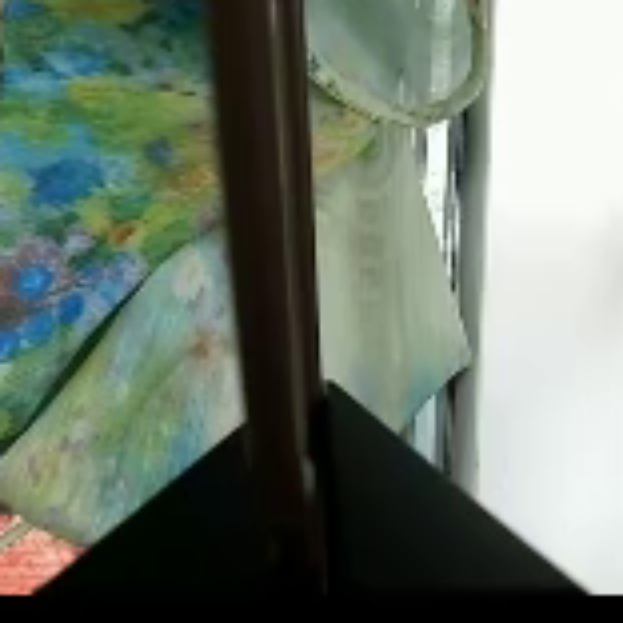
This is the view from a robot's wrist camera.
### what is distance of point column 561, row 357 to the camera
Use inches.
It's about 13.3 inches away.

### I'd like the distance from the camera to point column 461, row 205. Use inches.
12.9 inches.

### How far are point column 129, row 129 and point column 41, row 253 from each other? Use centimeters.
Roughly 4.0 centimeters in a straight line.

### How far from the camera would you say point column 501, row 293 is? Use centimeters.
Around 33.0 centimeters.

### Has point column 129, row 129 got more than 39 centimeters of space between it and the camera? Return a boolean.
False

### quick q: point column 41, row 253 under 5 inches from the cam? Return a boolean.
False

